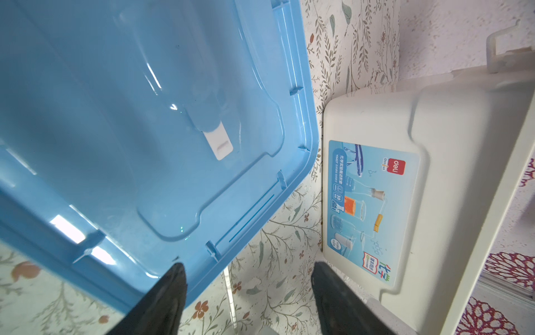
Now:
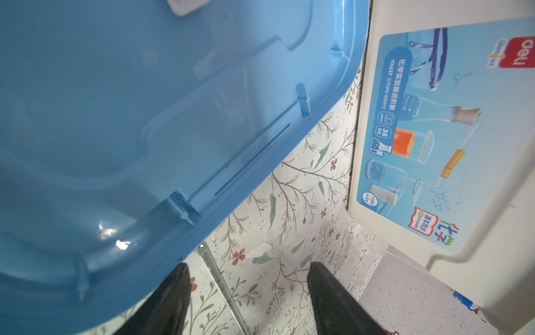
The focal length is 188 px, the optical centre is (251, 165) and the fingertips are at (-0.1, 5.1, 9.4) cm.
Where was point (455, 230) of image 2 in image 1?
[389, 269]
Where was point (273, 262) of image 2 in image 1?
[262, 294]
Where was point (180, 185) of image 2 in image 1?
[211, 237]
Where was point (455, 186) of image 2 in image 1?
[382, 238]
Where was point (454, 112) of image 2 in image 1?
[372, 191]
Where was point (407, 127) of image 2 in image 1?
[350, 196]
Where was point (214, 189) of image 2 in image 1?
[228, 238]
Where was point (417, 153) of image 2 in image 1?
[358, 214]
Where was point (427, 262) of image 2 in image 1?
[378, 295]
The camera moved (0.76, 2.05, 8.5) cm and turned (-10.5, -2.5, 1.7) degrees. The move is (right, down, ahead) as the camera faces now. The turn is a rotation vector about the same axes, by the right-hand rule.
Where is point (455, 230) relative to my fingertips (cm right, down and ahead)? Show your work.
Same point in image 1: (389, 269)
Lens distortion: small
Corrected for the turn = (389, 269) rotated by (10.5, 2.5, -1.7) degrees = (393, 226)
Disparity in x = 393 - 455 = -62 px
Pixels from centre = 393 - 251 = 142 px
Depth = (focal length · move right - pixels from centre · move ahead) / disparity = (188 · 0.76 - 142 · 8.5) / (-62) = (142.88 - 1207) / (-62) = -1064.12 / (-62) = 17.2 cm
Right of the camera ≈ 18.8 cm
Down from the camera ≈ 5.6 cm
Offset = (right, down, depth) - fingertips = (18.8, 5.6, 17.2) - (-0.1, 5.1, 9.4) = (18.9, 0.5, 7.8) cm
Would closing now pinch that exact spot? no
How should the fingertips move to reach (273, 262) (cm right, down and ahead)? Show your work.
Same point in image 1: (262, 294)
Lens distortion: small, but non-square pixels can throw off triangulation
Estimated depth ≈ 19.9 cm
Right of the camera ≈ 2.3 cm
Down from the camera ≈ 9.7 cm
Offset = (right, down, depth) - fingertips = (2.3, 9.7, 19.9) - (-0.1, 5.1, 9.4) = (2.4, 4.6, 10.5) cm
Would closing now pinch that exact spot? no
